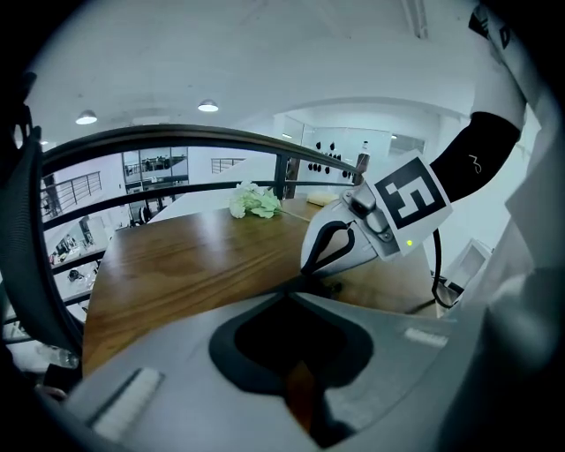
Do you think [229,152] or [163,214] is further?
[229,152]

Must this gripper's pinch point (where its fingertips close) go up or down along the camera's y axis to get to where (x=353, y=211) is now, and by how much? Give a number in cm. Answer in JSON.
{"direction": "up", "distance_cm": 7.3}

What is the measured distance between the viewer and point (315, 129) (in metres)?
3.836

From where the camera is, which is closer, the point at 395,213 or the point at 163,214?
the point at 395,213

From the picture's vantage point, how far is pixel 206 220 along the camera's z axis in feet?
1.082

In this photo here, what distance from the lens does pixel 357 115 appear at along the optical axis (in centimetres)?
262.6

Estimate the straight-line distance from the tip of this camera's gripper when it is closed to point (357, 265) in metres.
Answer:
0.093

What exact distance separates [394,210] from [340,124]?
4.632m

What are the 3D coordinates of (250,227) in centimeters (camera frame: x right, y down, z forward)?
(-8.6, -0.1, 32.7)

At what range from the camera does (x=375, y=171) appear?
111 mm

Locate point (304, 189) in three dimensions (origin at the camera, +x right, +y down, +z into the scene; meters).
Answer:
(0.652, -1.270, 4.276)

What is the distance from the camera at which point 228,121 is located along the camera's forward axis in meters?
3.427

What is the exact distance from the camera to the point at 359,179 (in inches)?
67.88

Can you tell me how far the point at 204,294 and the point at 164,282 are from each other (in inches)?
2.73

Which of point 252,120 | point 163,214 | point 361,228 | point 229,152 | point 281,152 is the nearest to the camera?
point 361,228

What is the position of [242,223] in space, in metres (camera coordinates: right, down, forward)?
(-0.110, -0.010, 0.337)

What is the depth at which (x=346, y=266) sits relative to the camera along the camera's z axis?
155mm

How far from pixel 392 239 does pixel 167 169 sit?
6.153 meters

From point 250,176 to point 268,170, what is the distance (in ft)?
1.194

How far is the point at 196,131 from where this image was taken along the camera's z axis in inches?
13.94

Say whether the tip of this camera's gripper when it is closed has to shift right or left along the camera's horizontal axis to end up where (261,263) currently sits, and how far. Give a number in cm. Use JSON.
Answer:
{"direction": "left", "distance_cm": 4.6}

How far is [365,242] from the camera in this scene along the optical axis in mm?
144

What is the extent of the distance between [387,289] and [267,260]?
21.7 cm

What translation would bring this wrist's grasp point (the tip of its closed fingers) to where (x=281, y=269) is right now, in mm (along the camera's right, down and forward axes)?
(-13, 16, 103)

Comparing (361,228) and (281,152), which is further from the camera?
(281,152)

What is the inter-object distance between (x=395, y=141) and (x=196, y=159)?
22.792ft

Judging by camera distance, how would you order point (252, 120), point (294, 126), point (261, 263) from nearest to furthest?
point (261, 263)
point (252, 120)
point (294, 126)
